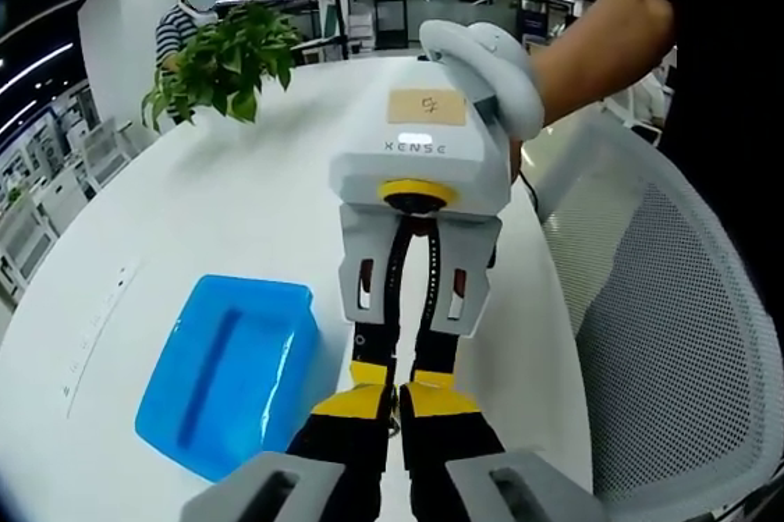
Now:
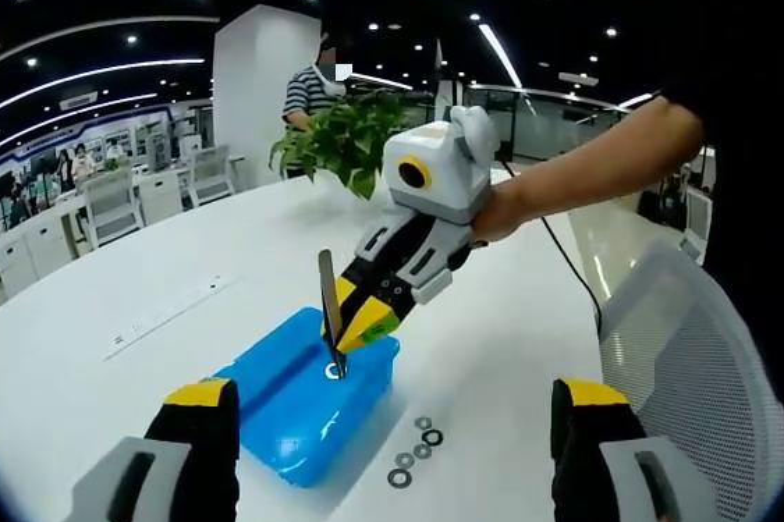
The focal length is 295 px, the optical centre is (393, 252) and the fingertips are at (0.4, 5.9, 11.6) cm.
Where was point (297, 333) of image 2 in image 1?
[204, 312]
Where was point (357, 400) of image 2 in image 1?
[291, 362]
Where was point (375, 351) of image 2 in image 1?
[287, 302]
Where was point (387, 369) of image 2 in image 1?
[309, 319]
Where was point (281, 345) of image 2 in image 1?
[195, 334]
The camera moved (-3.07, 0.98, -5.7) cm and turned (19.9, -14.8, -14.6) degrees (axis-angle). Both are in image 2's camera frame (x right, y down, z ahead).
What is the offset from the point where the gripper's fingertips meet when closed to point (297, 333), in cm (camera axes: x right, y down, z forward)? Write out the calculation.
Match in image 1: (204, 312)
Lens distortion: too large to triangulate
Estimated depth: about 30.7 cm
Right of the camera: about -10.7 cm
Down from the camera: about 9.0 cm
Offset = (right, down, depth) - fingertips = (-10.7, 9.0, 30.7) - (0.4, 5.9, 11.6) = (-11.1, 3.1, 19.1) cm
Is that point where the fingertips would close? no
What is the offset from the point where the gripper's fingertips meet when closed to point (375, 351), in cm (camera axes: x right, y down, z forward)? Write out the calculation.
Match in image 1: (287, 302)
Lens distortion: too large to triangulate
Estimated depth: about 28.7 cm
Right of the camera: about -1.8 cm
Down from the camera: about 10.1 cm
Offset = (right, down, depth) - fingertips = (-1.8, 10.1, 28.7) - (0.4, 5.9, 11.6) = (-2.2, 4.2, 17.1) cm
Is that point where the fingertips would close? no
